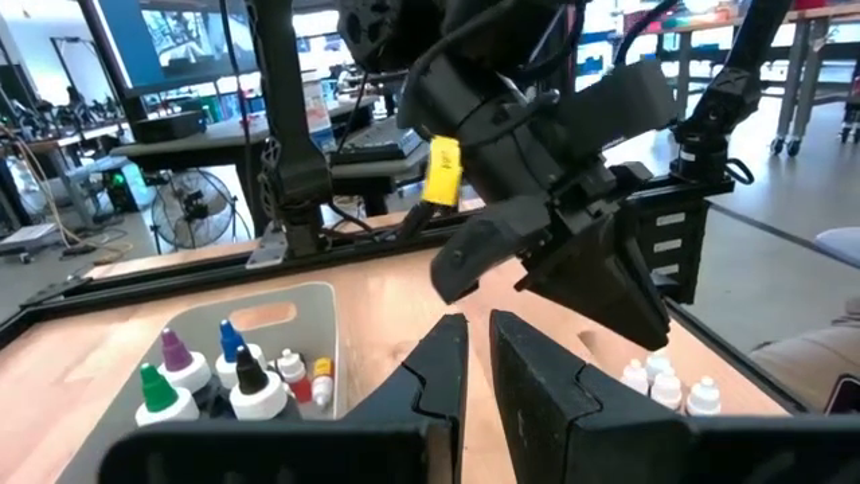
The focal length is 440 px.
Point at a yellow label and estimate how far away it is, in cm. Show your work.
Location: (446, 168)
Edge pixels: (428, 168), (461, 174)
Size in the image = √((461 − 428)² + (174 − 168)²) = 34 px
Physical size ≈ 1.7 cm
Distance = focal length × physical size / size in the image = 440 × 1.7 / 34 = 22.0 cm
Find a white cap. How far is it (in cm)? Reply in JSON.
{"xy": [703, 398], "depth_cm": 26.2}
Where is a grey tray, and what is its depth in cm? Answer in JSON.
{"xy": [305, 334], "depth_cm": 38.5}
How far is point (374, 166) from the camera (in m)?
0.835
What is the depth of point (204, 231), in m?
2.961
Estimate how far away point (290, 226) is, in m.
0.586
